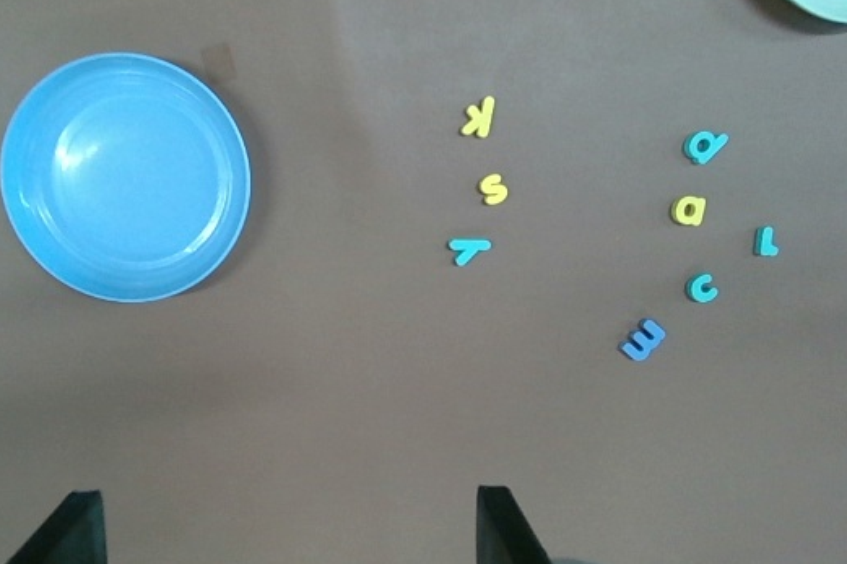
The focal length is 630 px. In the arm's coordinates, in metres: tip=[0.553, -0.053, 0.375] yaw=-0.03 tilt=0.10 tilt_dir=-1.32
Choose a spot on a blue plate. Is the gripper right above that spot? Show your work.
Blue plate: pixel (124, 161)
Spot straight below the gripper: (308, 251)
Error right in the picture ≈ -0.149 m
Error up in the picture ≈ 0.079 m
Picture right, in the arm's axes = (cos(yaw), sin(yaw)) = (cos(-0.03), sin(-0.03)) = (1.000, -0.030)
Picture up, in the arm's axes = (-sin(yaw), cos(yaw)) = (0.030, 1.000)
Move = error right × picture right + error up × picture up = -0.149 × (1.000, -0.030) + 0.079 × (0.030, 1.000) = (-0.147, 0.083) m
Goal = tip + move = (0.553, -0.053) + (-0.147, 0.083) = (0.406, 0.030) m
Distance to move = √((-0.147)² + 0.083²) = 0.169 m
Lined up (within 0.02 m)? 0.169 ≥ 0.02, so no
